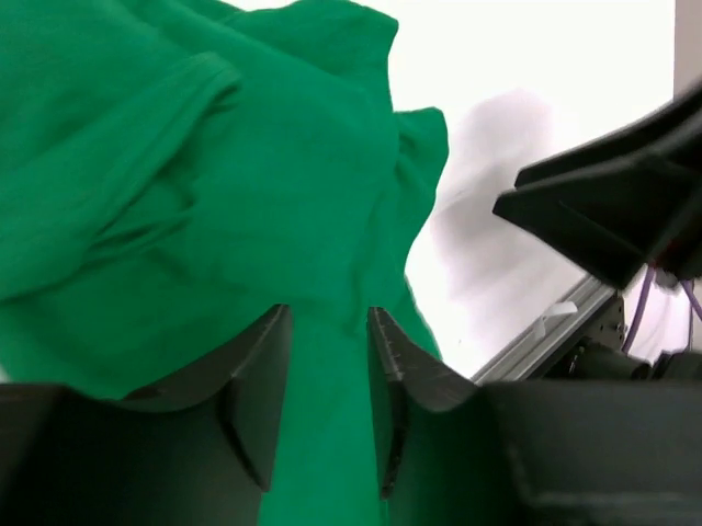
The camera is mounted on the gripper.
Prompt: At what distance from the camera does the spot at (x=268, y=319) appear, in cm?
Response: 13.0 cm.

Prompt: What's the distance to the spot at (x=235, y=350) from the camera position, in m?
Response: 0.101 m.

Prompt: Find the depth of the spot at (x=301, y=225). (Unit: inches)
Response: 9.3 in.

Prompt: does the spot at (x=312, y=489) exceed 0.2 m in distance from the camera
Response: Yes.

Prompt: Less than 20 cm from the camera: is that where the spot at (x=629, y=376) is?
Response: No.

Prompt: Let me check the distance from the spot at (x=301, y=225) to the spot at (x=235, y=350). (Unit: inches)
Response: 5.6 in.

